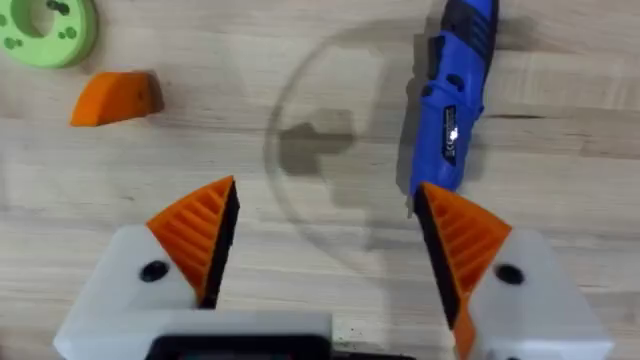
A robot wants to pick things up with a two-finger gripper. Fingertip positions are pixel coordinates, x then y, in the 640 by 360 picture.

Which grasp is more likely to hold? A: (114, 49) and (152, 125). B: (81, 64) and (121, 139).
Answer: B

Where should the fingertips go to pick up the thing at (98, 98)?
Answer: [[102, 65], [110, 134]]

